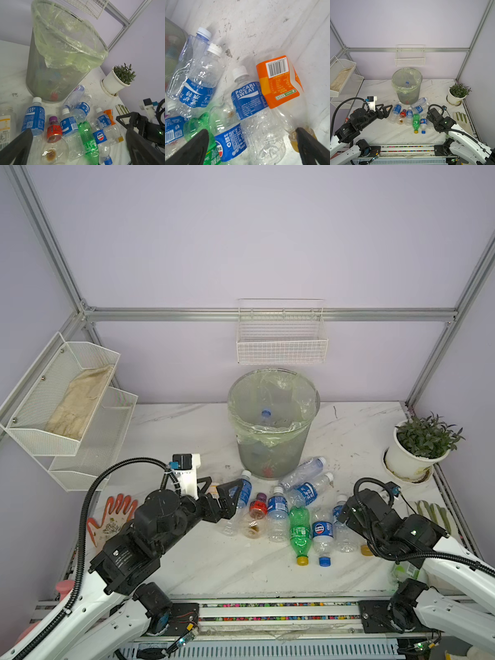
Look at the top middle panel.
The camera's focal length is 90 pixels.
L/R offset from the fingertips to the Pocari Sweat bottle near (x=248, y=97) ... 0.004 m left
gripper lateral delta to the orange-labelled bottle near (x=278, y=81) ... 0.047 m right
the orange-labelled bottle near (x=278, y=81) vert. offset from the gripper's centerline, wrist cam ... 0.014 m up
